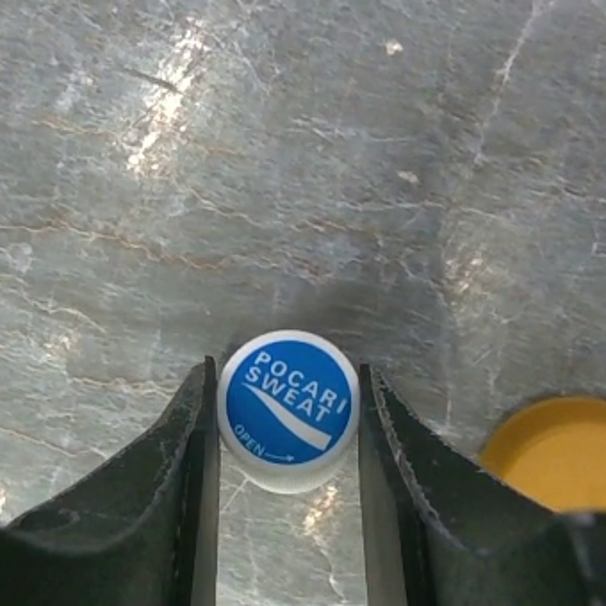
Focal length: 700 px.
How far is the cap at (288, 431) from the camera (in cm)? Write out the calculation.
Real size ≈ 3.0 cm
Endpoints: (288, 330), (288, 492)
Apparent size = 492 - 330 = 162 px
Distance = focal length * real size / apparent size = 700 * 3.0 / 162 = 13.0 cm
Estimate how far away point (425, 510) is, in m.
0.076
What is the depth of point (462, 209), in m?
0.145
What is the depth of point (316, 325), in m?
0.153
